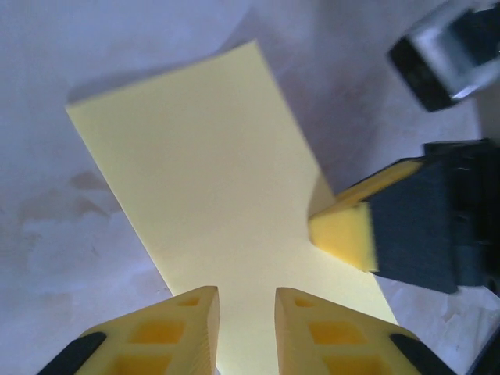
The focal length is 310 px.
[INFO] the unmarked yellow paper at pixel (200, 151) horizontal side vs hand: left
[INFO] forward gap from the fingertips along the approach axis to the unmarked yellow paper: 2.9 in
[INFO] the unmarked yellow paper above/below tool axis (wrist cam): up 0.9 in
